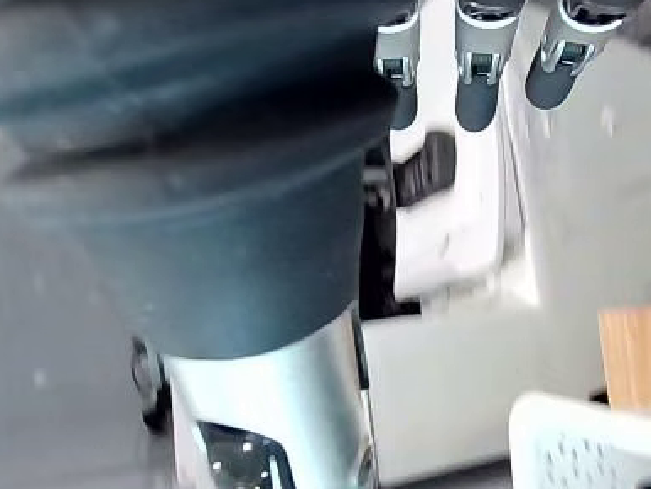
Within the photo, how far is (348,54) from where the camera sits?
0.054 m

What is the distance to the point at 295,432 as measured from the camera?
0.079 m

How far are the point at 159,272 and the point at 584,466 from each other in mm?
238

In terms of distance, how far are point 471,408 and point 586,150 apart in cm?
32.2

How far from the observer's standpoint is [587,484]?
8.92 inches

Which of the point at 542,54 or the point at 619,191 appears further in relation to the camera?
the point at 619,191

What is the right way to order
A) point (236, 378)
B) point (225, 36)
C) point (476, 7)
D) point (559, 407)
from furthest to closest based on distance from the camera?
point (559, 407)
point (476, 7)
point (236, 378)
point (225, 36)

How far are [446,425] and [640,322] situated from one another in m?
0.222

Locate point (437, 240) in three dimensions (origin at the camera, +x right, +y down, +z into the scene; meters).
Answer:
(0.142, -0.006, 0.635)

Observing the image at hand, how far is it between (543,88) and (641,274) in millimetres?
496

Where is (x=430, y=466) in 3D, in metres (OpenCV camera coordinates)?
(0.095, 0.201, 0.451)

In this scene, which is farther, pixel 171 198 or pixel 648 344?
pixel 648 344

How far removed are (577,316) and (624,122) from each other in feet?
0.837

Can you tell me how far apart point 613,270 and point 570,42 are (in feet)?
1.620

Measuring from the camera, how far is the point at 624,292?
53.8 centimetres

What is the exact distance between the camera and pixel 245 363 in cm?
7.2

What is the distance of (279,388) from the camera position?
0.246ft

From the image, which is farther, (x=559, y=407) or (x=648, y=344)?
(x=648, y=344)

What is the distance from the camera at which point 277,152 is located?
0.054m

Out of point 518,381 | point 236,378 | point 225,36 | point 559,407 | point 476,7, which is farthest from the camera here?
point 518,381

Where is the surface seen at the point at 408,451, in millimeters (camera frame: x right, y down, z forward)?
(75, 185, 449)

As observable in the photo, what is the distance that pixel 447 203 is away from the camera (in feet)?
2.032

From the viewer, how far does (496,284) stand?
51.0 cm
